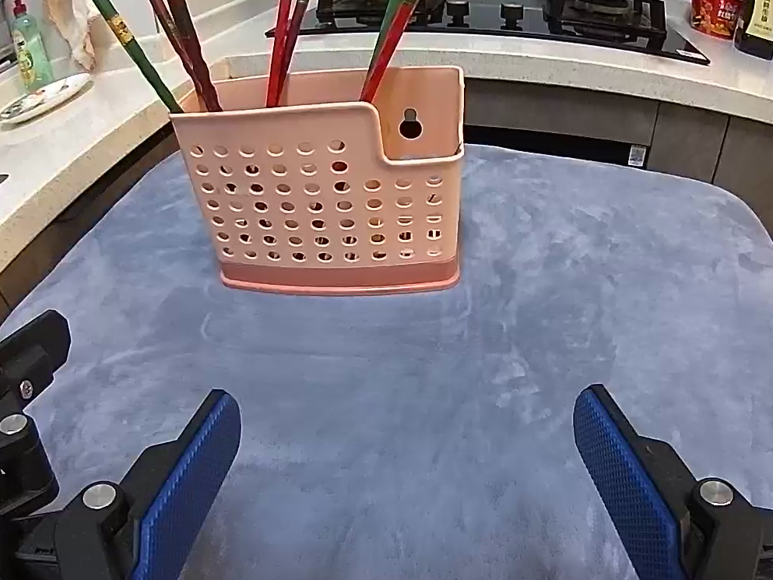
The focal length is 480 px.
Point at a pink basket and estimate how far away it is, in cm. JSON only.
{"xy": [325, 193], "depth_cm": 29.5}
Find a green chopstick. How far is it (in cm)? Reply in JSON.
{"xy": [100, 0], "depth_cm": 19.3}
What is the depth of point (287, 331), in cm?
32.4
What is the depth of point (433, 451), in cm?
25.4
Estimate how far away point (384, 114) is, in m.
0.320
